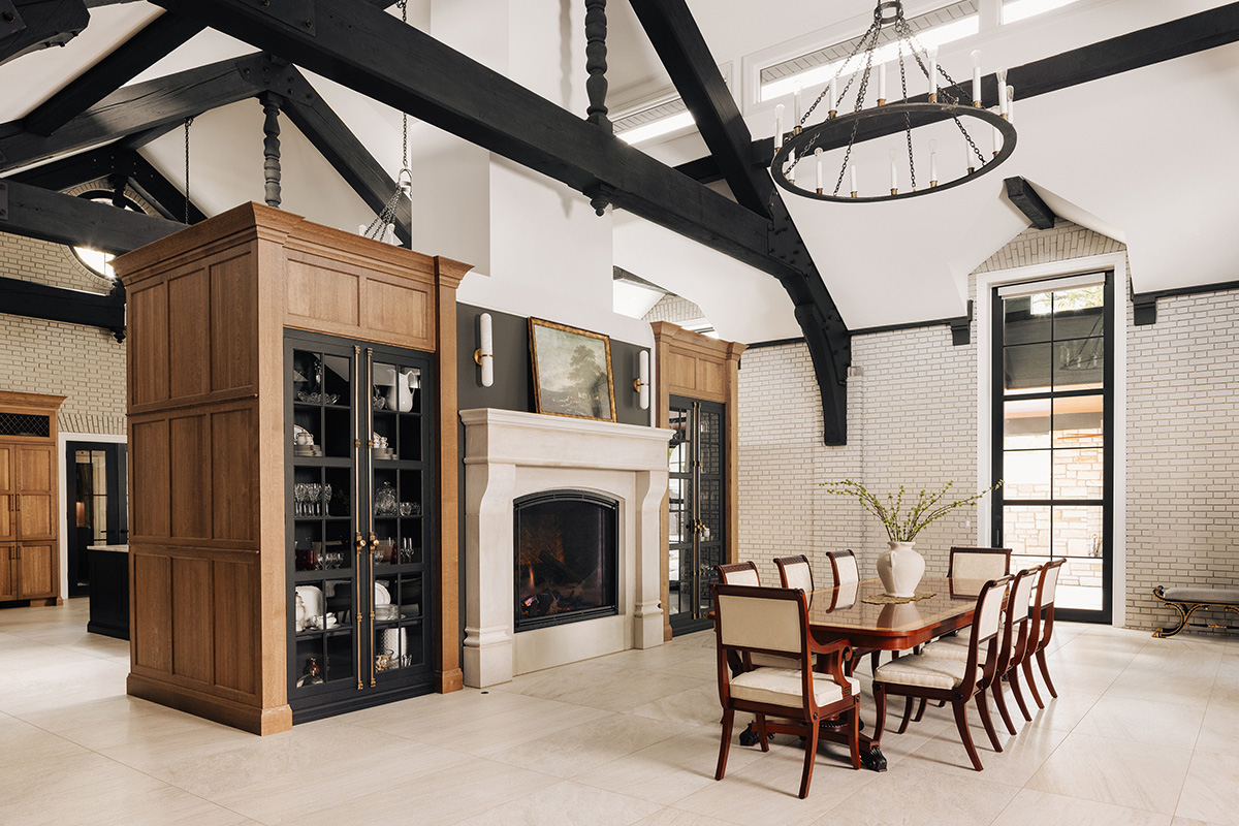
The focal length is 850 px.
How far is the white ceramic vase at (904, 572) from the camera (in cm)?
514.5
